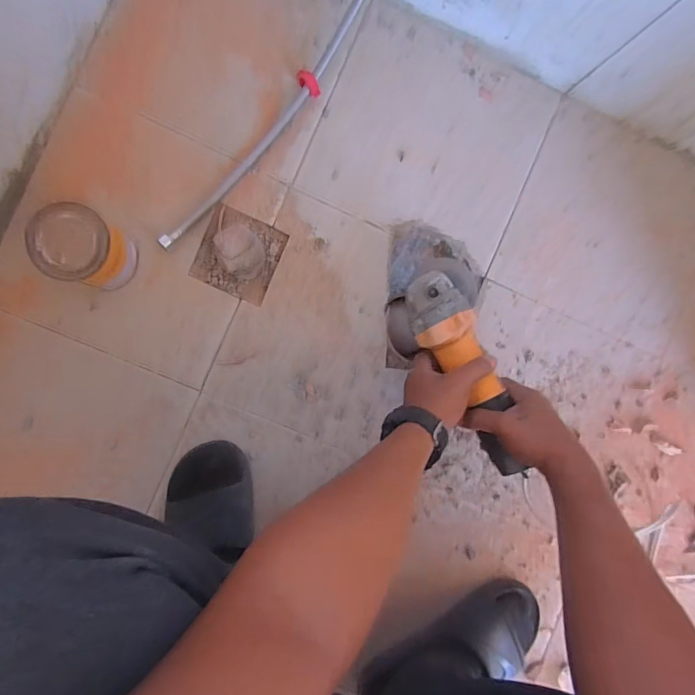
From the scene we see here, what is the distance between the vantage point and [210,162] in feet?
1.807

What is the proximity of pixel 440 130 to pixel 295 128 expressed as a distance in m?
0.204

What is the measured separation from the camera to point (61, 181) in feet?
1.697

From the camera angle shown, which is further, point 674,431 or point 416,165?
point 674,431

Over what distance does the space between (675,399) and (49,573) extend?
0.787 meters

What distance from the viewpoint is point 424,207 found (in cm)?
60.5

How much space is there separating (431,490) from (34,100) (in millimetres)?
698

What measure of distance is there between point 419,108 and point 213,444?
1.746 feet

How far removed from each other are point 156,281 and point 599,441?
26.23 inches

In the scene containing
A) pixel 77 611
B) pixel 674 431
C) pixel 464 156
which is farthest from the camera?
pixel 674 431

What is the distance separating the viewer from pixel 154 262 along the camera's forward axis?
0.545m

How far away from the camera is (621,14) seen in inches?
19.97

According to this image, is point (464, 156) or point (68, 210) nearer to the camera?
point (68, 210)

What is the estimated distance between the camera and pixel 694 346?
69.3 centimetres

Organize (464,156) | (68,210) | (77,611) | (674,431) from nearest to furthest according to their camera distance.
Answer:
(77,611) → (68,210) → (464,156) → (674,431)

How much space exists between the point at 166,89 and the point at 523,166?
0.497 m

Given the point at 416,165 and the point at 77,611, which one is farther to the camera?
the point at 416,165

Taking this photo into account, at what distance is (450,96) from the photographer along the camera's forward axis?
0.612 m

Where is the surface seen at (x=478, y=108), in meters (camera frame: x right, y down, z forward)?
(0.182, -0.337, 0.616)

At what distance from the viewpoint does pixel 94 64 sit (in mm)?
526

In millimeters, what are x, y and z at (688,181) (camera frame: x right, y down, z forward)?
(509, -250, 676)

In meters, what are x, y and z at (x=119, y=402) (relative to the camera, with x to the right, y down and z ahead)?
(-0.298, 0.071, 0.544)

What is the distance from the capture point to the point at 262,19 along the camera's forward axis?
0.566m
